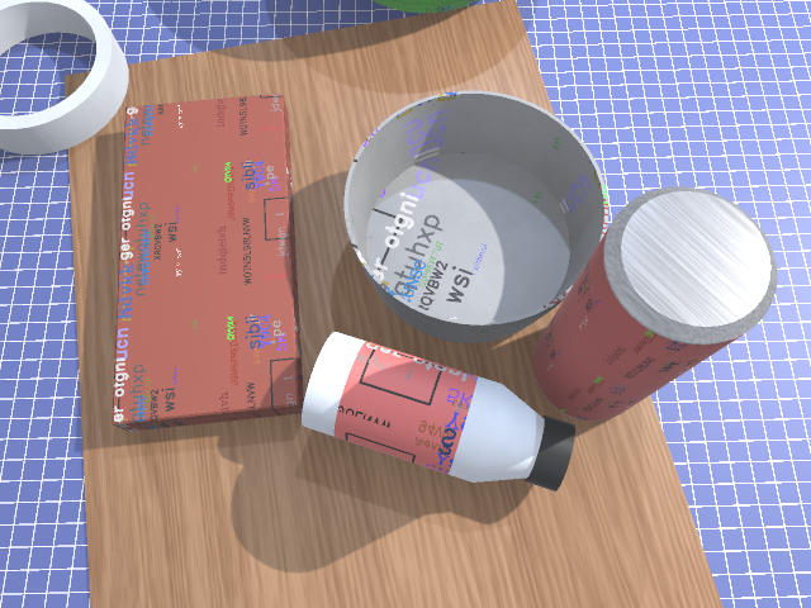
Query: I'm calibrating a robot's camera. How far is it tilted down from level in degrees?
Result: 70
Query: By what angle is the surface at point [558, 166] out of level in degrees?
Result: 82
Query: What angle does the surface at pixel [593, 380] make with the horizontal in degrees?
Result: 90
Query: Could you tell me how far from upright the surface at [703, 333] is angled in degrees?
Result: 45
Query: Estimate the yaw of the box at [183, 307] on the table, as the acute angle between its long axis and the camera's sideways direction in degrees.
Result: 84
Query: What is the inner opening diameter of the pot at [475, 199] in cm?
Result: 12
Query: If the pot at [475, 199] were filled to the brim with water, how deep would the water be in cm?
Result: 4
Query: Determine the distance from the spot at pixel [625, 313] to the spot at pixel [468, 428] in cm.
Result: 10
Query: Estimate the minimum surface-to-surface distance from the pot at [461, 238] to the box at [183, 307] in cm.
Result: 3
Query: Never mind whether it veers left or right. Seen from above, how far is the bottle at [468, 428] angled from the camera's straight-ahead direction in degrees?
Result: 72
